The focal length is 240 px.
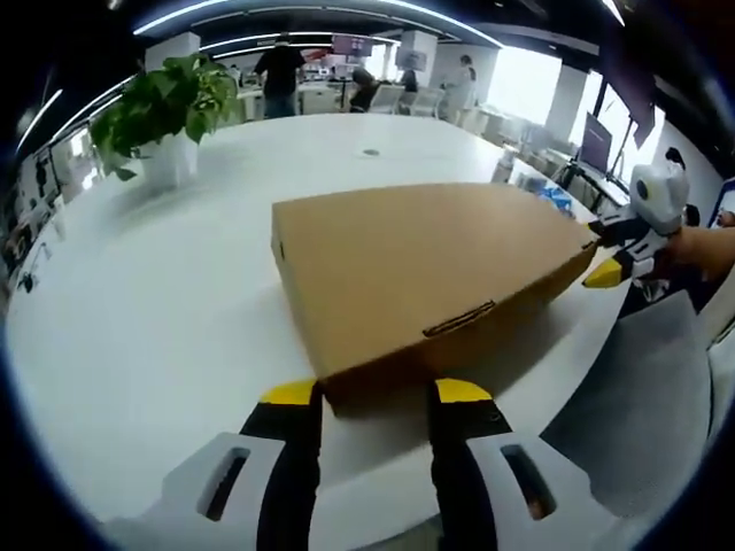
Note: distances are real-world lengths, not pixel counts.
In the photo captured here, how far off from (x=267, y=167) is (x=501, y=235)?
0.469 m

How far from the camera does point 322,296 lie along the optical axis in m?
0.108

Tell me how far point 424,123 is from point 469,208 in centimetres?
99.2

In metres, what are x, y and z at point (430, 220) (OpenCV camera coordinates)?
(0.038, -0.037, 0.167)

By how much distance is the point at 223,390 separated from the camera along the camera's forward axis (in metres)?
0.153

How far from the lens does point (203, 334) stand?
0.600ft

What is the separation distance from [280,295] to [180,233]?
0.219 m

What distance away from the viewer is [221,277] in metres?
0.233

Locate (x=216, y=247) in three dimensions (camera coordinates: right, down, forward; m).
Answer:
(-0.206, -0.033, 0.263)

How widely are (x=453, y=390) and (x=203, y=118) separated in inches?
20.27

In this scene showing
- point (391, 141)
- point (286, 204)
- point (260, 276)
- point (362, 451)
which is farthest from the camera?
point (391, 141)

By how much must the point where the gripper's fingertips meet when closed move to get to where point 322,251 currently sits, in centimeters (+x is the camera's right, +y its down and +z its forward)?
(-2.7, -6.2, 0.7)

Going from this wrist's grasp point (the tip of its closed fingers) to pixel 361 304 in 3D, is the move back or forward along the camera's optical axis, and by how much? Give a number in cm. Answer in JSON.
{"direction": "back", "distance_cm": 1.9}

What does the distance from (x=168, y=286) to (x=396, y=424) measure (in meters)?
0.286

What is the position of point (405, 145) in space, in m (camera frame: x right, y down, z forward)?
(0.084, -0.364, 0.620)

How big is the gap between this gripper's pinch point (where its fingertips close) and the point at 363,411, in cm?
6.8

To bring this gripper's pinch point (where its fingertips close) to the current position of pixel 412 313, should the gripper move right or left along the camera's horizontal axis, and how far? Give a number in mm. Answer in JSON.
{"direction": "right", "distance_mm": 18}

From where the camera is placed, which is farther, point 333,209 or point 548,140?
point 548,140

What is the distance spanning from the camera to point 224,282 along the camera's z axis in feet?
0.747

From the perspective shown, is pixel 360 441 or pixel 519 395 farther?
pixel 519 395

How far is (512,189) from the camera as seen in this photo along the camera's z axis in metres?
0.250

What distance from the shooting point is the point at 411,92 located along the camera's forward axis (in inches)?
99.15

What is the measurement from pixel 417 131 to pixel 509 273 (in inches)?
33.23

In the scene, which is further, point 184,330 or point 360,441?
point 184,330

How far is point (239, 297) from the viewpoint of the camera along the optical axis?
0.716 feet

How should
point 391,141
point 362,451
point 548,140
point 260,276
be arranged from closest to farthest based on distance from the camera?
point 362,451 < point 260,276 < point 391,141 < point 548,140

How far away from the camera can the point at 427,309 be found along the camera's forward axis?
105 millimetres
